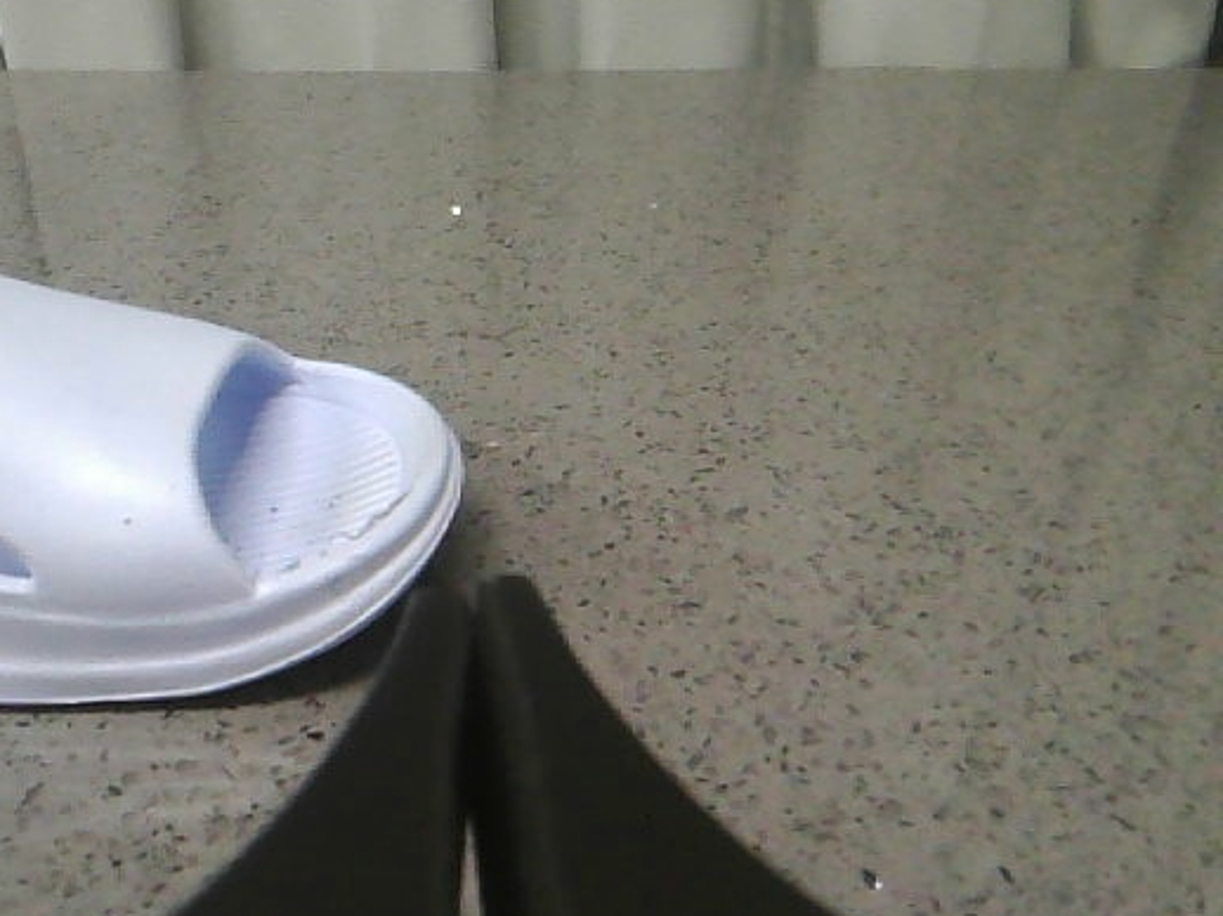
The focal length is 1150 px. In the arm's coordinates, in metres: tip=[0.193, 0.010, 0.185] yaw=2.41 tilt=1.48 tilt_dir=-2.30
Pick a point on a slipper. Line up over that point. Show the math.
Slipper: pixel (69, 487)
Where the gripper would land: below the image
Error right in the image ≈ -0.070 m
Error up in the image ≈ 0.078 m
Image right, in the arm's axes = (cos(yaw), sin(yaw)) = (cos(2.41), sin(2.41)) = (-0.744, 0.668)
Image up, in the arm's axes = (-sin(yaw), cos(yaw)) = (-0.668, -0.744)
Move = error right × image right + error up × image up = -0.070 × (-0.744, 0.668) + 0.078 × (-0.668, -0.744) = (0.000, -0.105) m
New position = tip + move = (0.193, 0.010) + (0.000, -0.105) = (0.193, -0.095) m
Distance to move = √(0.000² + (-0.105)²) = 0.105 m
Lined up before moving (within 0.02 m)? 0.105 ≥ 0.02, so no
